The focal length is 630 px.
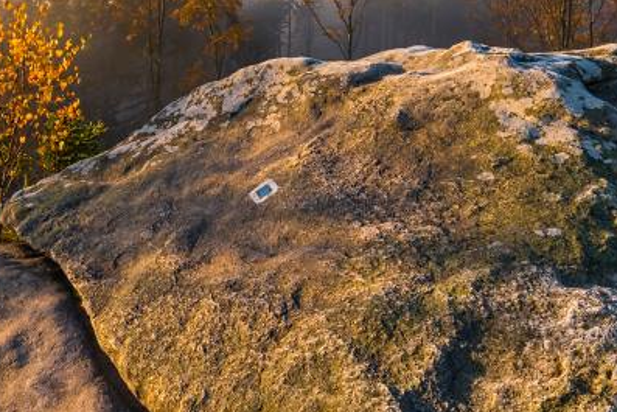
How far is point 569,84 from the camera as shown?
4.75 meters

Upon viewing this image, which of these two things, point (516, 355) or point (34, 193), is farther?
point (34, 193)

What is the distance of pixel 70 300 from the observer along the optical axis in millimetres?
4195

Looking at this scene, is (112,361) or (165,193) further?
(165,193)

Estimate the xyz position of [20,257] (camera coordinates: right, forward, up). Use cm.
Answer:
(-227, 476, -40)

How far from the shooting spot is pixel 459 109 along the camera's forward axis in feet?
15.0

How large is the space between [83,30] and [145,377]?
39.8 meters

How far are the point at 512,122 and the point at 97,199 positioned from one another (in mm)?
3002

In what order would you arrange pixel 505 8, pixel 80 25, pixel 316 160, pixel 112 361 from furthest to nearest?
pixel 80 25 > pixel 505 8 > pixel 316 160 > pixel 112 361

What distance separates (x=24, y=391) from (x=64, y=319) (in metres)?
0.54

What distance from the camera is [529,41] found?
33548mm

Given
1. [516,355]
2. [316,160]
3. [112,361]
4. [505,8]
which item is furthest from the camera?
[505,8]

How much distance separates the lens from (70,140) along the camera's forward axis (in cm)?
748

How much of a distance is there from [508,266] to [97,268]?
8.02ft

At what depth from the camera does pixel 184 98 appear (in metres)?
5.82

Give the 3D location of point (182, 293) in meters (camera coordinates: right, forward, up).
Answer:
(-0.75, 3.69, -0.49)

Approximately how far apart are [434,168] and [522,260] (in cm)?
93

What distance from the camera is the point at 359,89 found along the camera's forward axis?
16.6ft

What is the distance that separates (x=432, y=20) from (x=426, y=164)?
74960mm

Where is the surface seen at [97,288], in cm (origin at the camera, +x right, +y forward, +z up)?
(-134, 391, -51)

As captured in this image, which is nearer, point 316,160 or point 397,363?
point 397,363

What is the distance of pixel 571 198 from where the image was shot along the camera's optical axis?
12.6 feet

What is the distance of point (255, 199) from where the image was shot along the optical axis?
169 inches
